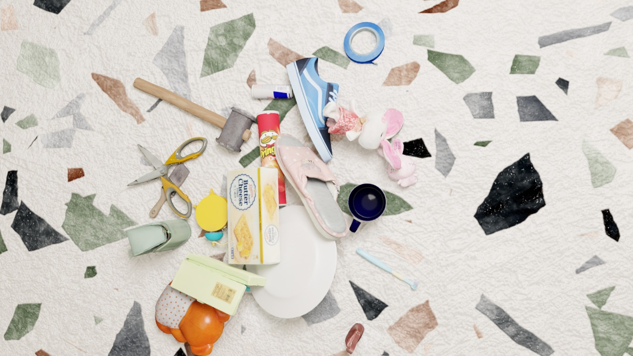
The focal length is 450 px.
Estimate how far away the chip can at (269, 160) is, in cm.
103.4
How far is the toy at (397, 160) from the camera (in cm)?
99.5
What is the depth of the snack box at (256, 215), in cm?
98.7
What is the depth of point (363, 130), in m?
0.92
